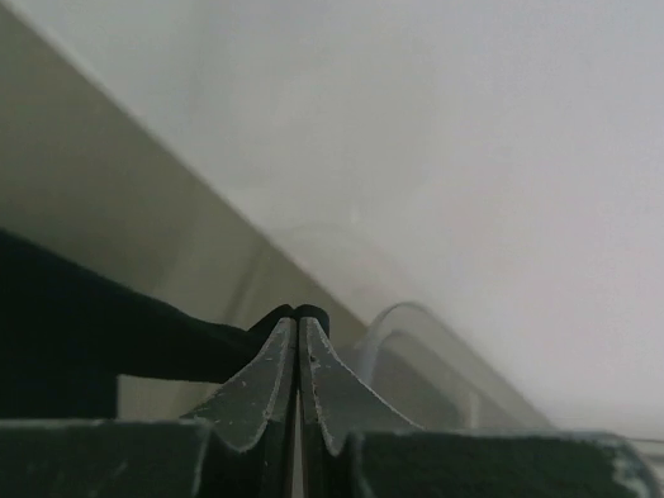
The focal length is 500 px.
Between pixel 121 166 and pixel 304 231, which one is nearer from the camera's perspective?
pixel 121 166

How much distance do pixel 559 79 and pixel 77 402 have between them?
0.241 meters

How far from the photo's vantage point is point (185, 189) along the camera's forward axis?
0.271m

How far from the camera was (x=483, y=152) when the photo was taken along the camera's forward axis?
0.708 ft

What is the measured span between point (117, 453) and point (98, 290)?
218 mm

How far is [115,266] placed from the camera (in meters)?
0.232

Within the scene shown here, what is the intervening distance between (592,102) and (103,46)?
207mm

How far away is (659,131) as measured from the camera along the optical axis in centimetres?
18.4

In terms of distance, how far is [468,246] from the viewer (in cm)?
27.1

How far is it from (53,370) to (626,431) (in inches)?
16.38

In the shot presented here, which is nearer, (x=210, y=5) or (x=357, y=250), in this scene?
(x=210, y=5)

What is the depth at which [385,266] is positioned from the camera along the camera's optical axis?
0.310m

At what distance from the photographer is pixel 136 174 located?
0.818 ft

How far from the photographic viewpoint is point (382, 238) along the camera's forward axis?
28.8 cm

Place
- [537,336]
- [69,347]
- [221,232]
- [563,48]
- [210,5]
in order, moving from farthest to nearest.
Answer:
[537,336] → [221,232] → [69,347] → [210,5] → [563,48]

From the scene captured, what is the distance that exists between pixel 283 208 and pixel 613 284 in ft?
0.594

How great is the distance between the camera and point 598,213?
225 millimetres

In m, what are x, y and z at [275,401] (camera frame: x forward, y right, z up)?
(0.085, -0.010, -0.026)

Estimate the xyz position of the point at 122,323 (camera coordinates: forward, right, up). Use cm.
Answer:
(23.5, -10.2, -3.6)

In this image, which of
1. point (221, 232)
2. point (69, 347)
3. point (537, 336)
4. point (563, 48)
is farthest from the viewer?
point (537, 336)

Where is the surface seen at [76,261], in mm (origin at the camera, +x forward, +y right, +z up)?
(219, -116, -6)

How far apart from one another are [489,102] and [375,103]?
1.79 inches
